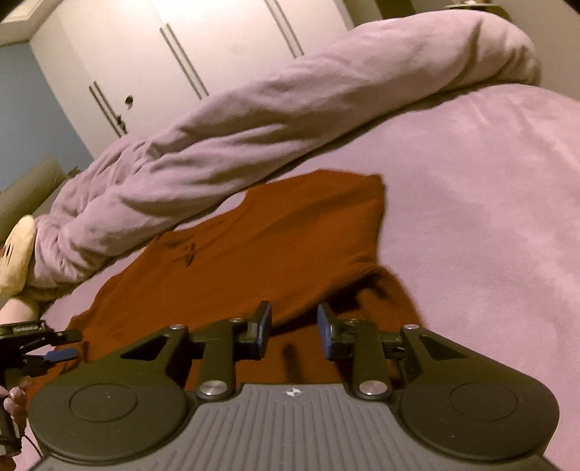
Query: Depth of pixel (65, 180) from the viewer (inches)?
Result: 53.6 in
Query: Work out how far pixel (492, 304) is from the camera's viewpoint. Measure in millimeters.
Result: 144 mm
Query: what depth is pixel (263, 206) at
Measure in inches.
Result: 13.3 in
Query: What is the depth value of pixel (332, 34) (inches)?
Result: 61.9 in
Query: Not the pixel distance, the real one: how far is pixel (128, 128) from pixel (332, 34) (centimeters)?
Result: 182.4 cm
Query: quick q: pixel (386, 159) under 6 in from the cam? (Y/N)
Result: N
